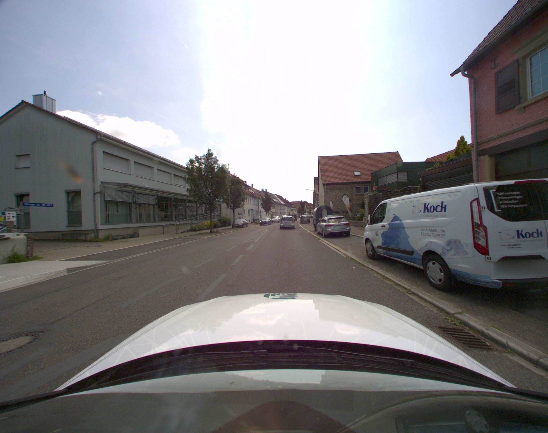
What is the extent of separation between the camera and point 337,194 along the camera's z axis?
37.0 meters

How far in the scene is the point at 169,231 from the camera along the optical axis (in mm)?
22701

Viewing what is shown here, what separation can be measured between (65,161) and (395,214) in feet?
73.1

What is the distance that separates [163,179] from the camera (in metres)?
23.2

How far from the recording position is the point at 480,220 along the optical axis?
3252 millimetres

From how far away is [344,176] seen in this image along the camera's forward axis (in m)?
37.2

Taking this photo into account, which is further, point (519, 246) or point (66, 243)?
point (66, 243)

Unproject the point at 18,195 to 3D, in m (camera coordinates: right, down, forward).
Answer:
(-20.48, -1.54, 16.20)

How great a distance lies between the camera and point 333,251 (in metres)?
8.51

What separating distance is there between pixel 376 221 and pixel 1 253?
14126mm

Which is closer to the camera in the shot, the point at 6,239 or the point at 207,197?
the point at 6,239

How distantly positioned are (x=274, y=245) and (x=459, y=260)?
7.85 meters

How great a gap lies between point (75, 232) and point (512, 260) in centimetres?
2297

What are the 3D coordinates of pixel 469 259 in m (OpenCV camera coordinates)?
(3.16, 0.72, 3.38)

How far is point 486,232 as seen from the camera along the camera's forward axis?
323 cm

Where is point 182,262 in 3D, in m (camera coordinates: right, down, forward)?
(-3.48, 1.71, 7.50)

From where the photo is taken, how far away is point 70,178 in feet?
51.4

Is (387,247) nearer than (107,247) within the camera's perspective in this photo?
Yes

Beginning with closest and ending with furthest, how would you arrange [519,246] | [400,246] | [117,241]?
[519,246] → [400,246] → [117,241]

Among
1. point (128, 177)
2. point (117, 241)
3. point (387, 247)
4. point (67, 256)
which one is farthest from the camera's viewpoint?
point (128, 177)

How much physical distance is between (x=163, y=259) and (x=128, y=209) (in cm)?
1344

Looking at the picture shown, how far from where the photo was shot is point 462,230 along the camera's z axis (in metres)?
3.47

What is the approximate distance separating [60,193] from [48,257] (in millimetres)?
9417
